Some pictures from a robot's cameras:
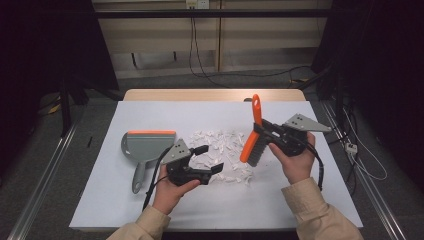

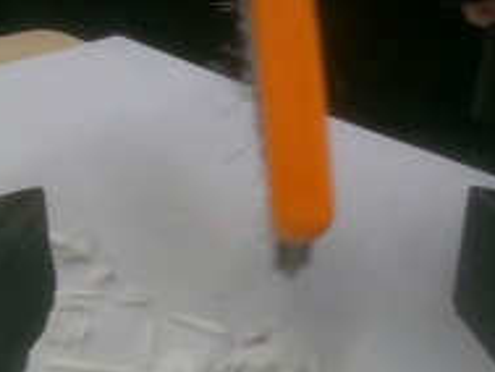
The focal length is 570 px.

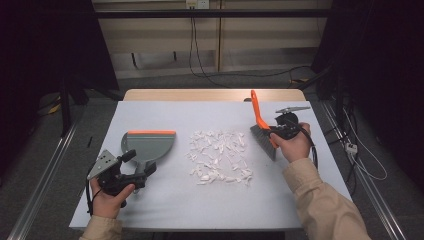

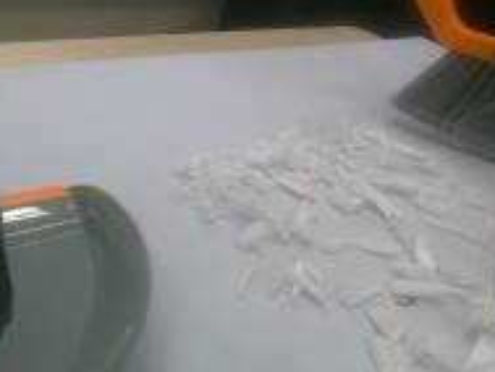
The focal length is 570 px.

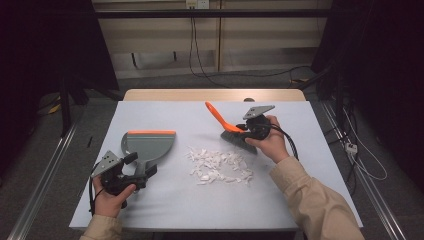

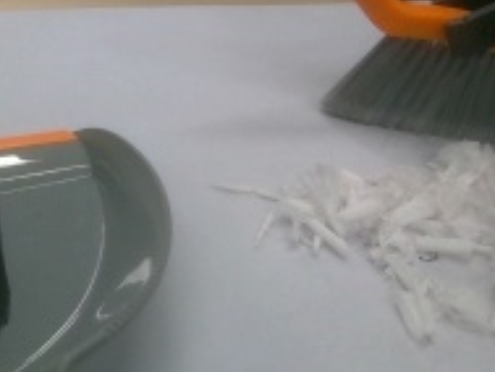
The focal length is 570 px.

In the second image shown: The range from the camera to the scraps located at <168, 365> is 24.2 centimetres.
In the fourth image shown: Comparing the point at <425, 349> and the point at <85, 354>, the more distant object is the point at <425, 349>.
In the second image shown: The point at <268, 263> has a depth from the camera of 32.0 centimetres.
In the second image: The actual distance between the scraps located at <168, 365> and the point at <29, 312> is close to 17.0 centimetres.
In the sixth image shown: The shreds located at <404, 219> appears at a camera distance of 29.1 centimetres.
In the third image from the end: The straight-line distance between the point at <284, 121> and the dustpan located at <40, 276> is 24.1 centimetres.
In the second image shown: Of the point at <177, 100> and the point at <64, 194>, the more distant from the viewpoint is the point at <177, 100>.
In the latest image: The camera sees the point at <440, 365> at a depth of 21.7 centimetres.
